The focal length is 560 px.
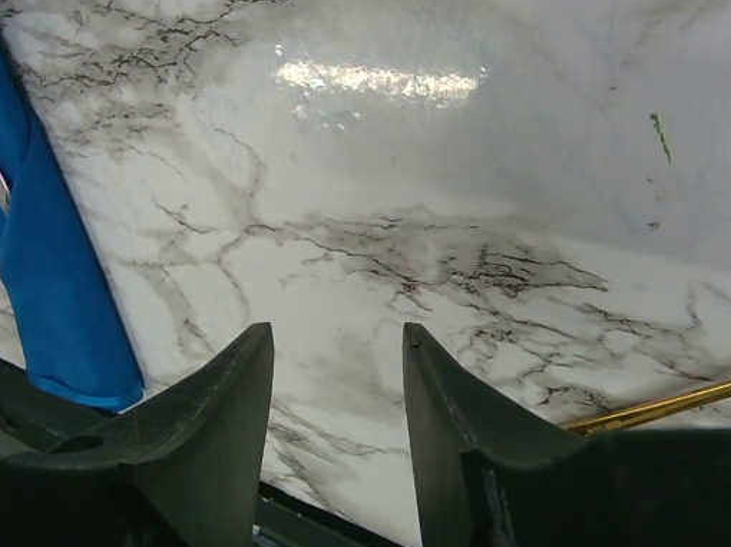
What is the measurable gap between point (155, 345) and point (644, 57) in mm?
282

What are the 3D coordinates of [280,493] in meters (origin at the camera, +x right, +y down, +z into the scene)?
(-0.054, 0.139, 0.358)

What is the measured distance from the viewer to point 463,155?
0.17m

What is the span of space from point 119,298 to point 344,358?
0.14 meters

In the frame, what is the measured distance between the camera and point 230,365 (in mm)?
111

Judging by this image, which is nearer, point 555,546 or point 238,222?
point 555,546

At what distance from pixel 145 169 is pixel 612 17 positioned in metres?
0.19

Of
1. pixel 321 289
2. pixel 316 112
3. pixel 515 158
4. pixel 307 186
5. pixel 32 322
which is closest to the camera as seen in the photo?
pixel 515 158

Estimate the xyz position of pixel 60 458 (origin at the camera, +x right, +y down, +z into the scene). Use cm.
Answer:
(-3.3, 2.0, 6.1)

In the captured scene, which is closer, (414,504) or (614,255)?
(614,255)

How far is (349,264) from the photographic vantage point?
21.3cm

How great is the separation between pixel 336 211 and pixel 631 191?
96 mm

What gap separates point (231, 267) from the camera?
24.7cm

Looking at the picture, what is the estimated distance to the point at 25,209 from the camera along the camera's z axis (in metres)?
0.26

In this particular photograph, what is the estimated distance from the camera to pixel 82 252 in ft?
0.93

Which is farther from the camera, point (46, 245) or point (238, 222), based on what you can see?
point (46, 245)

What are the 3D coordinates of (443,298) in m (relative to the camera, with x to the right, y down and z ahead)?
(0.028, 0.009, 0.201)

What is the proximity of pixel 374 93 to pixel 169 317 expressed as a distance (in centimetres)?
18.3

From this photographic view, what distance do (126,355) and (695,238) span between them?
0.30 meters

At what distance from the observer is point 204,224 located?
23.9cm

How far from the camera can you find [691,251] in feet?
0.50

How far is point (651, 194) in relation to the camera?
147mm

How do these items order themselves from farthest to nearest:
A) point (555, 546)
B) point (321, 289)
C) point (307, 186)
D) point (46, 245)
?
point (46, 245) > point (321, 289) > point (307, 186) > point (555, 546)
